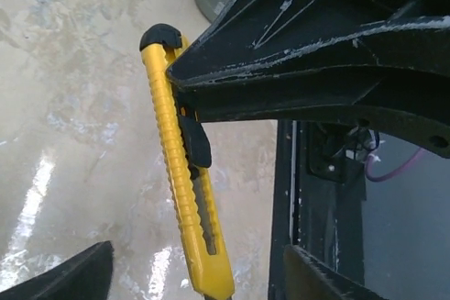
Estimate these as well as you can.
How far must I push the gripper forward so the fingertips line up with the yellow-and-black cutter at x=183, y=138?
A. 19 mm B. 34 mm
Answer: B
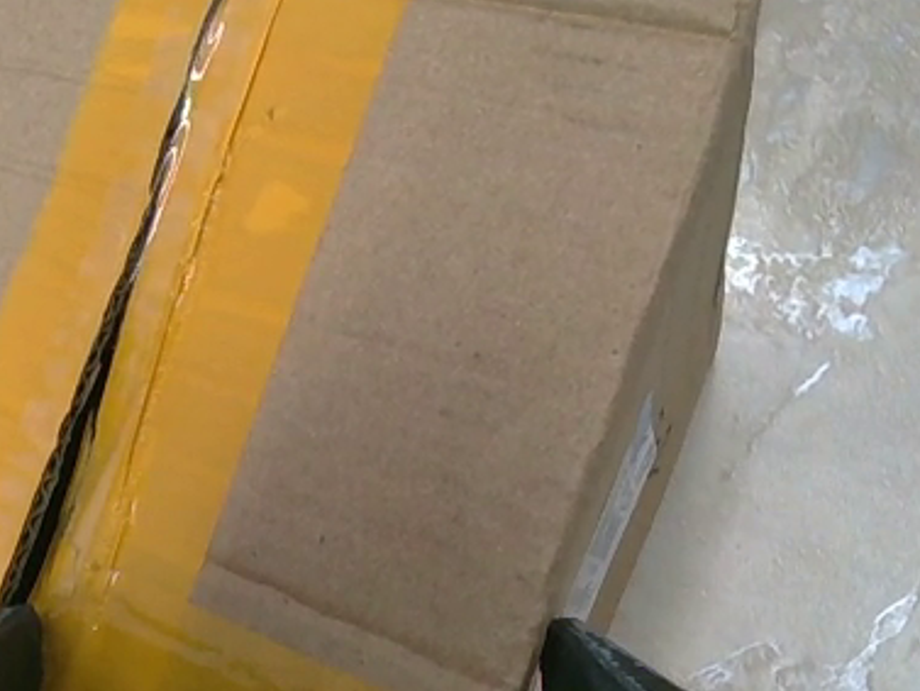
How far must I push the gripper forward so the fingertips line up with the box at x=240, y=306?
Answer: 29 mm
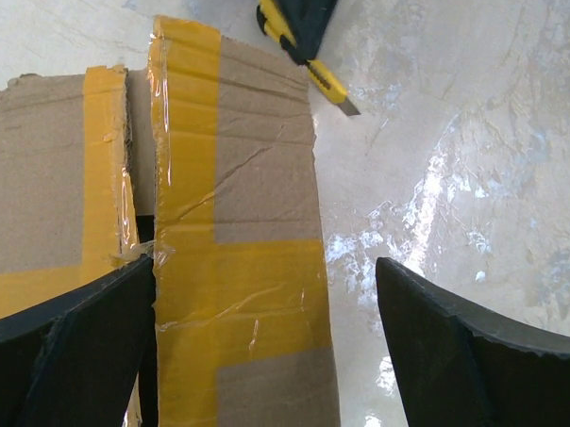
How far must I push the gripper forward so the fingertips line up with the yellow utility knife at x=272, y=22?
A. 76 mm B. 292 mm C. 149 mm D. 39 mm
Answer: B
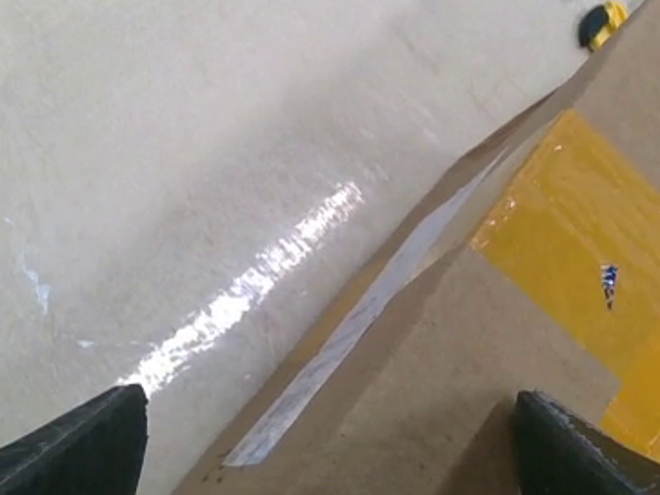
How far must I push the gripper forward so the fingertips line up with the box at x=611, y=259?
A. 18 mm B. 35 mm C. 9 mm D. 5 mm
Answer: B
